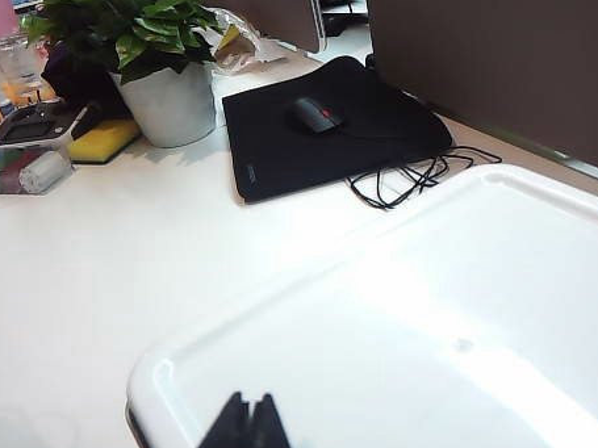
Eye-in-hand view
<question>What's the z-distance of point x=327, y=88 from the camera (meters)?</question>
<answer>0.964 m</answer>
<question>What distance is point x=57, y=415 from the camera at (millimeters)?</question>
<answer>525 mm</answer>
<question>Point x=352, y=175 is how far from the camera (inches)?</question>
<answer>29.8 in</answer>
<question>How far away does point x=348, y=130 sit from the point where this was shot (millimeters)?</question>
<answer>827 mm</answer>
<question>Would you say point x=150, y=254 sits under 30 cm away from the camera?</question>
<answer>No</answer>
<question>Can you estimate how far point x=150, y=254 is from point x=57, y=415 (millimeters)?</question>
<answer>224 mm</answer>
